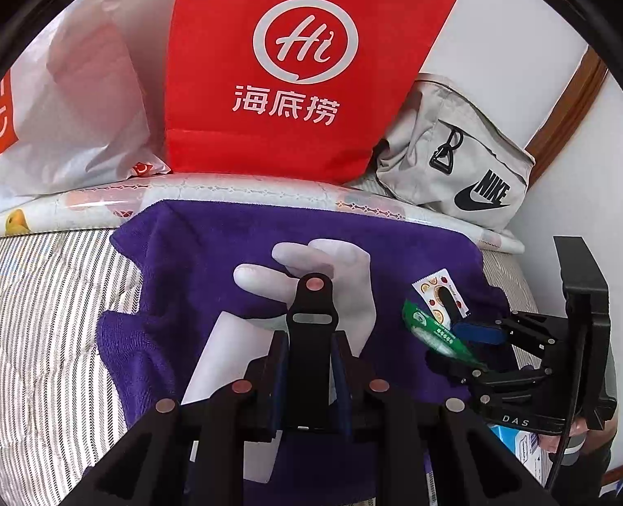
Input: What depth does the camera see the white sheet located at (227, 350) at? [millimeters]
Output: 115 millimeters
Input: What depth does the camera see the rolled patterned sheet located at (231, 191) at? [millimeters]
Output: 190 millimeters
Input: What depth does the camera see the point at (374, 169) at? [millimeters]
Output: 338 millimeters
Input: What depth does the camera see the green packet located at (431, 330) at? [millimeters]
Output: 194 millimeters
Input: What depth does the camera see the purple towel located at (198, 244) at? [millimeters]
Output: 170 millimeters
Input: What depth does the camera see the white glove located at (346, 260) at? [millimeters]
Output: 167 millimeters
